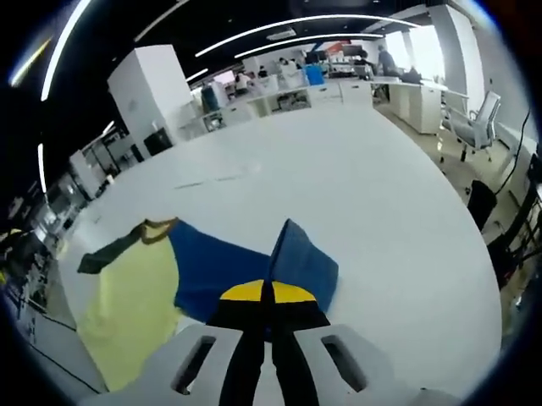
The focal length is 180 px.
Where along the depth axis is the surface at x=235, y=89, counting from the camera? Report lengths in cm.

~392.4 centimeters

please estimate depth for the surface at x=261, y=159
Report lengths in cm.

~48.2 centimeters

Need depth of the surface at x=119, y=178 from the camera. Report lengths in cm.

~122.5 centimeters

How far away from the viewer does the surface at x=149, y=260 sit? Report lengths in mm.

~301 millimeters

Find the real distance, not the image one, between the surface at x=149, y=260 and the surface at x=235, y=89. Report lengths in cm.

~480.1 centimeters

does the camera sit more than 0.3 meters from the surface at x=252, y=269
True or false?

false

